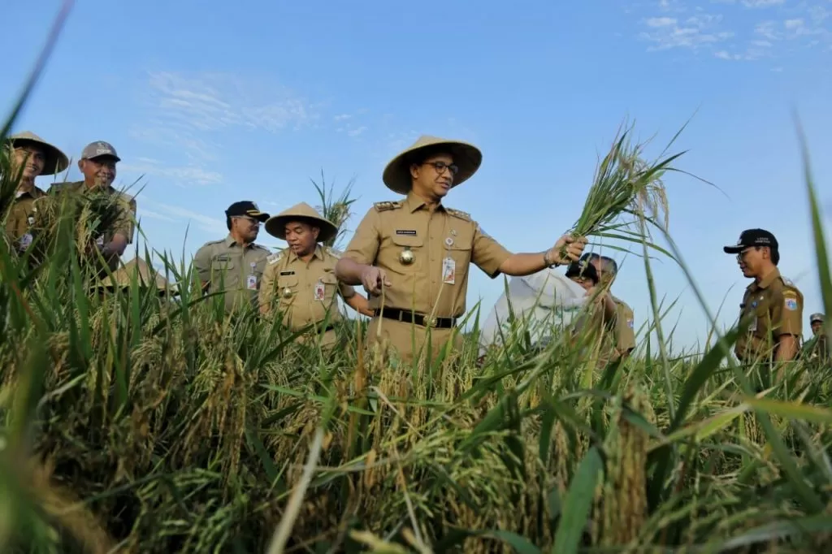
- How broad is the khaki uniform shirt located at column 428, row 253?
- It's about 0.58 m across.
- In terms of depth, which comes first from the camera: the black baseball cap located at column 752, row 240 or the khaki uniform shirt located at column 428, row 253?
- The khaki uniform shirt is nearer.
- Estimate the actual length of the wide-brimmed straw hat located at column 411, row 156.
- Probably 0.41 m.
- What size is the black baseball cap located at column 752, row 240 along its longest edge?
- close to 0.26 m
